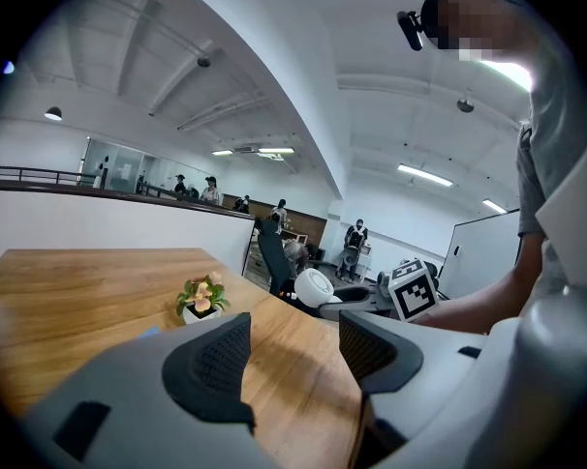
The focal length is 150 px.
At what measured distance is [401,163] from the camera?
8.077 ft

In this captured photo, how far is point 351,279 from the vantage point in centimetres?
368.5

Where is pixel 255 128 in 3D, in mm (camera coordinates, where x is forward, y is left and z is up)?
(3776, 1134, 3192)

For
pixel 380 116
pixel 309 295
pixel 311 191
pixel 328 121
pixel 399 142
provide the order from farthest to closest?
pixel 311 191
pixel 399 142
pixel 380 116
pixel 328 121
pixel 309 295

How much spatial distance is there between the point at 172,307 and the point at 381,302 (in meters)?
0.498

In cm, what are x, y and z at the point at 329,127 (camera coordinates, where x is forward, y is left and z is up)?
(199.5, -56.9, 170.4)

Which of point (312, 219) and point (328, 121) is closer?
point (328, 121)

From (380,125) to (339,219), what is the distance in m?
2.682

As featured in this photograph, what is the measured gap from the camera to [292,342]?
13.69 inches

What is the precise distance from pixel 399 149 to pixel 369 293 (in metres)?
3.927

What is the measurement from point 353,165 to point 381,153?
39.14 inches

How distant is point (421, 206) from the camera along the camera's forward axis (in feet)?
11.000

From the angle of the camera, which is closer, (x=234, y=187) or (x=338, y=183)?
(x=338, y=183)

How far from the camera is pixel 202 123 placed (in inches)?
146.32

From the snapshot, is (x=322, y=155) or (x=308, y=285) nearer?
(x=308, y=285)

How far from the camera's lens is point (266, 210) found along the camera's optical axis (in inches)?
202.42

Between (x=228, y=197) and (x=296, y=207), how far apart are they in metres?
2.992

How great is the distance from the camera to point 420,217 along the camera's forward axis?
3359 mm

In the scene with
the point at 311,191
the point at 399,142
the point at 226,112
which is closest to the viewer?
the point at 399,142

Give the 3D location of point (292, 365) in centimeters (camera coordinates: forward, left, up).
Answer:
(27.3, 0.4, -30.7)

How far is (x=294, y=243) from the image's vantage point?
2.085 metres

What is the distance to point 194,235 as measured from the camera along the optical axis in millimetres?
773

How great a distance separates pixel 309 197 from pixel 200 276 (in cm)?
457.1
